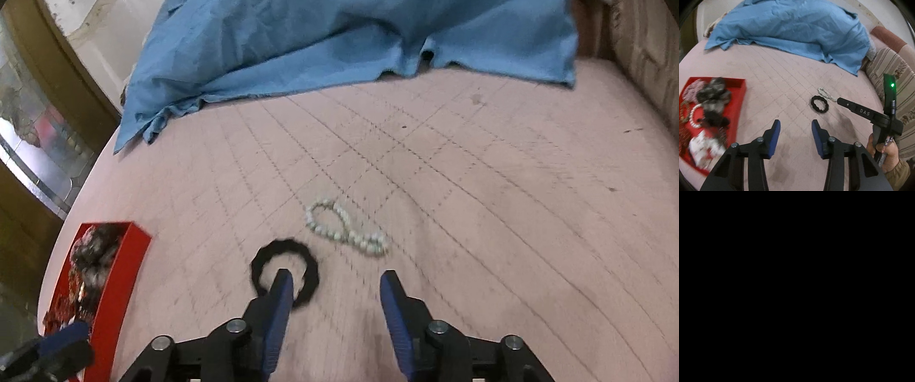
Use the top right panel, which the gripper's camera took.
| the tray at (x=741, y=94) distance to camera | 176 mm |
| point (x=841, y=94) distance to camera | 306 mm |
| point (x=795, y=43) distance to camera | 384 mm |
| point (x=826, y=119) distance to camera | 230 mm |
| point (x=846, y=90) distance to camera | 330 mm |
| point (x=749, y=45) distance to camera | 344 mm |
